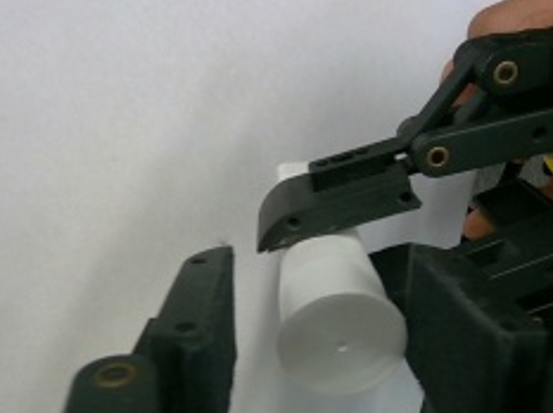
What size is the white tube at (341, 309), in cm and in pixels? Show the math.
Physical span ≈ 3.8 cm
Opposite edges: (341, 233), (341, 392)
Span in pixels = 392 - 233 = 159 px
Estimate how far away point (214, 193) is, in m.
0.215
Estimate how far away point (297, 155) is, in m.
0.231
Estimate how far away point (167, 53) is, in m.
0.228
